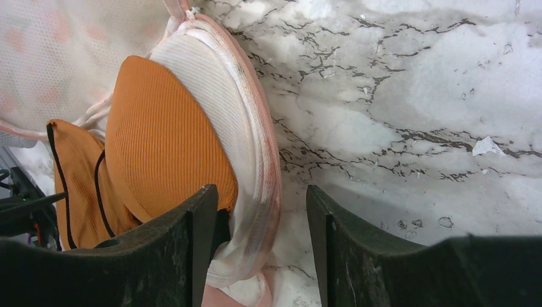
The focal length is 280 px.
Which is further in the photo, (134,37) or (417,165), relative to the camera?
(134,37)

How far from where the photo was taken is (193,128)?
0.563 ft

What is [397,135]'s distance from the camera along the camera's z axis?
5.21 inches

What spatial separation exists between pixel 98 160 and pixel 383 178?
23.5cm

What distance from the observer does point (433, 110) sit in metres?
0.12

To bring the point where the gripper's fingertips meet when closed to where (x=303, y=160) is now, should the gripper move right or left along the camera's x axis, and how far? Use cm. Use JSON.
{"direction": "right", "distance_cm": 2.5}

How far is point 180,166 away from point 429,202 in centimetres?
13.8

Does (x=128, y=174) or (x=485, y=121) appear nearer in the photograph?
(x=485, y=121)

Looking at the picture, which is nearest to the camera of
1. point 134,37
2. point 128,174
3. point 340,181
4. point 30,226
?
point 340,181

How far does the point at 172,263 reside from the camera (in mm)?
81

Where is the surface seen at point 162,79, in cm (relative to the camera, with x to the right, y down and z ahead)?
(-7.3, -5.0, 18.1)

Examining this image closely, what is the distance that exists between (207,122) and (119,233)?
13.2 cm

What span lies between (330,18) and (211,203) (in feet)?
0.36

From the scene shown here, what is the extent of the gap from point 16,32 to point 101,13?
4.56 inches

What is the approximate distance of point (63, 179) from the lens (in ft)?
0.85

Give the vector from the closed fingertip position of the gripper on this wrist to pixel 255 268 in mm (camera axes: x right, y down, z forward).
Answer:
(-3, 46, 8)

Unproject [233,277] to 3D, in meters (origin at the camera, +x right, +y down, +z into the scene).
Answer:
(-0.024, 0.072, 0.164)

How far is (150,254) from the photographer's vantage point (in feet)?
0.22

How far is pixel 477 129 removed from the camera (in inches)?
4.52

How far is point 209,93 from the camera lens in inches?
6.48

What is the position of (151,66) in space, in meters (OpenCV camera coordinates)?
(-0.083, -0.060, 0.187)

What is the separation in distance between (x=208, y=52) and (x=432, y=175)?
5.03 inches

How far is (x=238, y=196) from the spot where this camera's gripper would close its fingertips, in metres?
0.02

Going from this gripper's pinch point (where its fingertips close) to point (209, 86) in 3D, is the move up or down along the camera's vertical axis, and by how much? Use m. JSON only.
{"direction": "up", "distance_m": 0.059}

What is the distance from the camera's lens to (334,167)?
0.15 metres

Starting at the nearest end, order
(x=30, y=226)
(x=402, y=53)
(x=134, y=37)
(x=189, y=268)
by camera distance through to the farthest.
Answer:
(x=189, y=268)
(x=402, y=53)
(x=134, y=37)
(x=30, y=226)

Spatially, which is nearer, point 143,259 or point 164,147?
point 143,259
